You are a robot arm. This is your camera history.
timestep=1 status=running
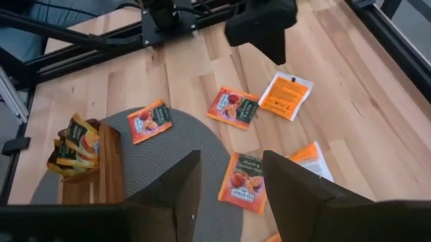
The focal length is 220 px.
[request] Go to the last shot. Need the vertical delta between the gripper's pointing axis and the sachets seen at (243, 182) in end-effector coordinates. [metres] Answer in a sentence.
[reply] The up/down move of the end effector in its own frame that lines it up with the sachets seen at (243, 182) is 0.135 metres down.
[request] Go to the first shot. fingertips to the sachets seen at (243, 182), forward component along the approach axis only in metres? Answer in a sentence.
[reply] Ignoring sideways offset, the sachets seen at (243, 182) are ahead of the fingertips along the gripper's pointing direction by 0.169 metres.
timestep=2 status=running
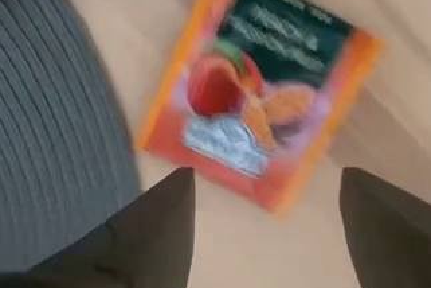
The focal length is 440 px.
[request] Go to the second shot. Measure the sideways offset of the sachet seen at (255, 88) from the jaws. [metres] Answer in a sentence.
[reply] To be in line with the sachet seen at (255, 88), the fingertips should slide 0.002 metres left.
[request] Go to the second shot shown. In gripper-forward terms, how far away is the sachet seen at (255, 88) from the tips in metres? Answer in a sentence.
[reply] Moving straight along its axis, the tool tip reaches the level of the sachet seen at (255, 88) after 0.052 metres.
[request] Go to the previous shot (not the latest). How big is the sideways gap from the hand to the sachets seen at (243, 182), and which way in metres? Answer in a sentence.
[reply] The lateral shift required before the jaws line up with the sachets seen at (243, 182) is 0.034 metres right.
